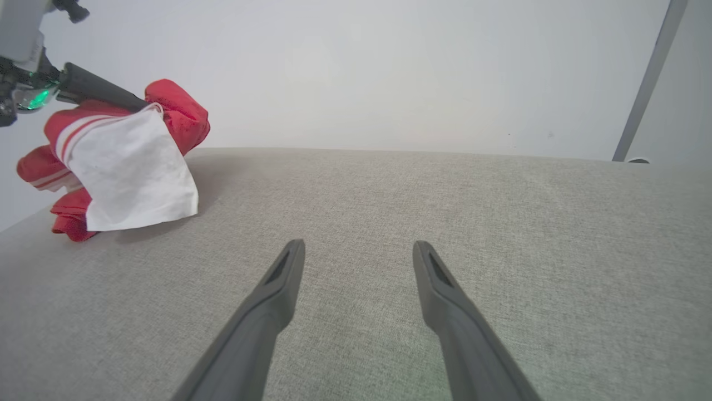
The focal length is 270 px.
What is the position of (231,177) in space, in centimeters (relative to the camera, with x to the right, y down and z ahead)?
(-15.6, -2.8, 34.9)

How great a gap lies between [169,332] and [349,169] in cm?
21.8

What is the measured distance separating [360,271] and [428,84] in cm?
41.1

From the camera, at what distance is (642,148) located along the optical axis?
0.428 m

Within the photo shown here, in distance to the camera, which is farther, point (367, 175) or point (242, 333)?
point (367, 175)

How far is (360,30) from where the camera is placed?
479 mm

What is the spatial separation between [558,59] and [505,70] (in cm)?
7.2

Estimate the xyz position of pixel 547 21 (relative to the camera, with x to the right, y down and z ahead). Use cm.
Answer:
(27.7, -25.6, 38.1)

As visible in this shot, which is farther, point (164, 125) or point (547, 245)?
point (164, 125)

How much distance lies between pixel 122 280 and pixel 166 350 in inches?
3.87

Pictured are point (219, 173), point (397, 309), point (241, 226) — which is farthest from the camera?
point (219, 173)

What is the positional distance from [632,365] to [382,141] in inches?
19.66

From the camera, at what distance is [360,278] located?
0.591 feet

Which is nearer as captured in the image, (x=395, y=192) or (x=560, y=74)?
(x=395, y=192)

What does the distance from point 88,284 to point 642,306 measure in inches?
15.29

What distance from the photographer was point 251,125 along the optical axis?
673 millimetres

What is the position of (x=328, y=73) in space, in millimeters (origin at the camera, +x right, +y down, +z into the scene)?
(-51, -248, 539)

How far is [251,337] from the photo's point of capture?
0.068 meters

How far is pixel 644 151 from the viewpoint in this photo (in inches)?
16.87

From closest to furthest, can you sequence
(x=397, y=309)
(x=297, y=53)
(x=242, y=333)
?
1. (x=242, y=333)
2. (x=397, y=309)
3. (x=297, y=53)

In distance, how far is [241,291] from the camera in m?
0.188

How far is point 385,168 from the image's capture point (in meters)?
0.307

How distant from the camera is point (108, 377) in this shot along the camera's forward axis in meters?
0.155
